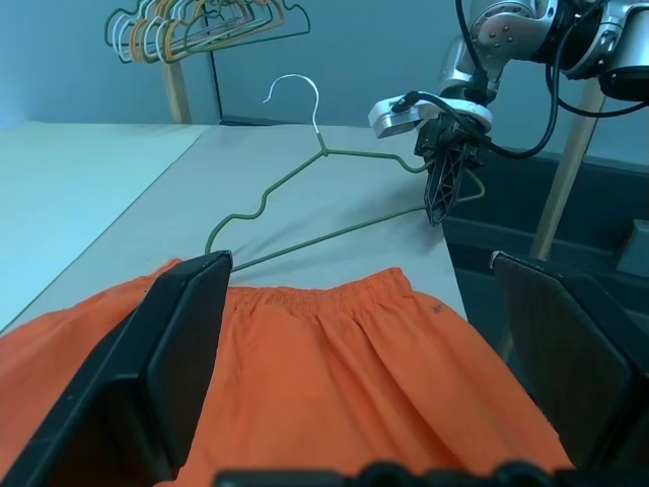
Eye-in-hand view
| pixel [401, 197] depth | 0.502 metres |
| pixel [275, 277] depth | 0.378 metres |
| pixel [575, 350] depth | 0.071 metres |
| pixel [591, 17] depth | 0.350 metres |
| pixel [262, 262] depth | 0.396 metres |
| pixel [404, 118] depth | 0.399 metres |
